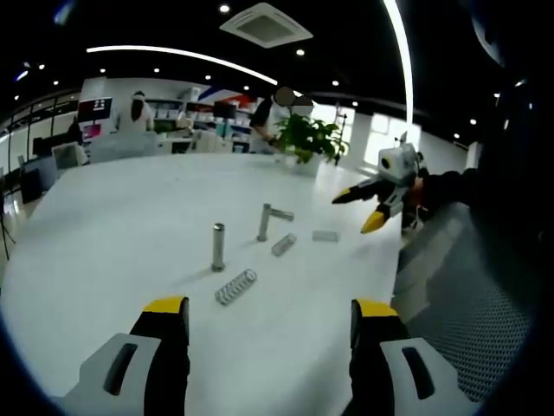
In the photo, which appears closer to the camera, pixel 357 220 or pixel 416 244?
pixel 416 244

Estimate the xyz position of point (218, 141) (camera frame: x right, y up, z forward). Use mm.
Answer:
(-959, 1213, 2820)

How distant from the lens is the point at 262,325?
0.148 meters

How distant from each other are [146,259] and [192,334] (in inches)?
4.76

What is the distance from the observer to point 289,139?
89.3 centimetres

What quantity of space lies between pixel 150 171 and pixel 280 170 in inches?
25.06

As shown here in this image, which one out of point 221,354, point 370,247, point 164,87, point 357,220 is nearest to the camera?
point 221,354

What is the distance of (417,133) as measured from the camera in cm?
327.4

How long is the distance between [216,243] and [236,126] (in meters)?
4.967

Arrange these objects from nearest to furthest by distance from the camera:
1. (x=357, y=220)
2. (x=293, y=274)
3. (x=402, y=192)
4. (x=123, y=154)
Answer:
(x=293, y=274) → (x=402, y=192) → (x=357, y=220) → (x=123, y=154)

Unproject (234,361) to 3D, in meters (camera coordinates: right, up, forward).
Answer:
(-0.033, -0.116, 0.107)

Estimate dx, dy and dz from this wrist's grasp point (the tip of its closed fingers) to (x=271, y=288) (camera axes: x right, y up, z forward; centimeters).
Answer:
(-0.8, -2.6, 8.1)

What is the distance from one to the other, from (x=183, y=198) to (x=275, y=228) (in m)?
0.227

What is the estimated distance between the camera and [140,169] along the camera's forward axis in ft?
1.890

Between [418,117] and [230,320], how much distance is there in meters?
5.357

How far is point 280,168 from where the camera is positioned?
1.019m

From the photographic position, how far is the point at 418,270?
0.224 m

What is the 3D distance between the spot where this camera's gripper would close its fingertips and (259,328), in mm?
57

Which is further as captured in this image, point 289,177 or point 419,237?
point 289,177

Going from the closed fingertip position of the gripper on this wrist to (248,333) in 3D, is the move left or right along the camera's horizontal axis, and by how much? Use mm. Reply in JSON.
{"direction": "left", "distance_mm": 27}

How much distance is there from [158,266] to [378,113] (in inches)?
212.43

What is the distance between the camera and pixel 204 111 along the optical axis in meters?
3.977

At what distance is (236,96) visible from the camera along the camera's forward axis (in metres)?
4.381

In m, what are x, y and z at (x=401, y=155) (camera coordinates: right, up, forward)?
(0.235, 0.109, 0.272)

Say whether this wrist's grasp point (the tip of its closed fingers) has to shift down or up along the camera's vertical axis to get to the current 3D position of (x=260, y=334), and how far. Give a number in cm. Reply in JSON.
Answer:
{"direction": "down", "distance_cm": 4.8}

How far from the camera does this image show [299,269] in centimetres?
23.5
